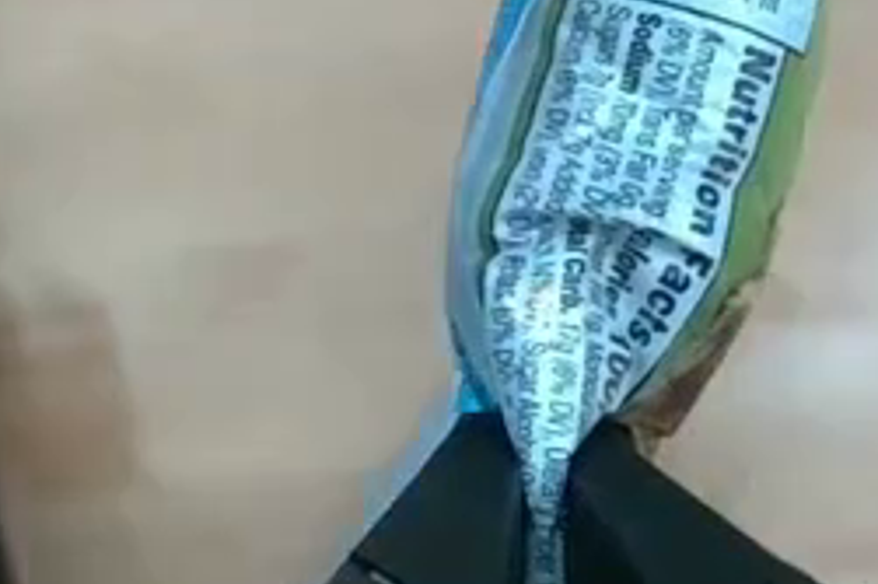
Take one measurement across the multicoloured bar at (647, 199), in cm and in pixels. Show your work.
Real size ≈ 3.0 cm
Edge pixels: (464, 154), (773, 231)
Apparent size = √((773 − 464)² + (231 − 154)²) = 318 px
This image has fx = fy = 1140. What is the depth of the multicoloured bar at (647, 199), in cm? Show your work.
Distance = focal length × real size / apparent size = 1140 × 3.0 / 318 = 10.8 cm
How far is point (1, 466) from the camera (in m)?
0.23
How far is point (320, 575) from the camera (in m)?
0.23
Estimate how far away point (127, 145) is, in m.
0.22
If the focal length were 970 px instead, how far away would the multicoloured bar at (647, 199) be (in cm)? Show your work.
Distance = focal length × real size / apparent size = 970 × 3.0 / 318 = 9.2 cm
